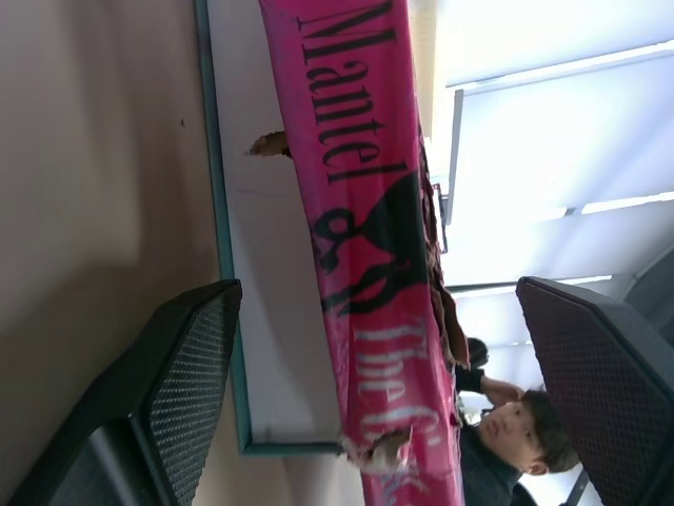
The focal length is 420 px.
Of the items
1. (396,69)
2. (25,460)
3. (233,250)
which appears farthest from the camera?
(233,250)

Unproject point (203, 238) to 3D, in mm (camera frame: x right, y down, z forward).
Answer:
(-35, -4, 109)

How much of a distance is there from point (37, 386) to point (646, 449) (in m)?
0.09

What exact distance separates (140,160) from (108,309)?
3.3 cm

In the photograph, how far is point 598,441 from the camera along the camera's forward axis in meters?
0.07

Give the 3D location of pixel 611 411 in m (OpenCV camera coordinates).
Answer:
(0.045, 0.026, 0.067)

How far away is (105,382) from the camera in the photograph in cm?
6.3

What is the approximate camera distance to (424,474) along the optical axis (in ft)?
0.31

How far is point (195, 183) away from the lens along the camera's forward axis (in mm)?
107

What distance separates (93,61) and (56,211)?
0.105ft

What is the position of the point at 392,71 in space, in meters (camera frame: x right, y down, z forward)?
(0.011, -0.037, 0.082)

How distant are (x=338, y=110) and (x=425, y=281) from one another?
3.9 centimetres

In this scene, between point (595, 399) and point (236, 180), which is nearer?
point (595, 399)

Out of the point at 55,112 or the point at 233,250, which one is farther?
the point at 233,250

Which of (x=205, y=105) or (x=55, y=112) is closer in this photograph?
(x=55, y=112)

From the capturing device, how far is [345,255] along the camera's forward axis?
0.282ft

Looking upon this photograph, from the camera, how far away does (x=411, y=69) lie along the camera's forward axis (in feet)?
0.28

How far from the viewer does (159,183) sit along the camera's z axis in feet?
0.31

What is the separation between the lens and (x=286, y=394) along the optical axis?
0.380ft

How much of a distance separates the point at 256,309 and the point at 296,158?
4.6 centimetres

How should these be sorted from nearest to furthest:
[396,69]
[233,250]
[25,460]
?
[25,460]
[396,69]
[233,250]

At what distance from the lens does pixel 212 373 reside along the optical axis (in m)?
0.08
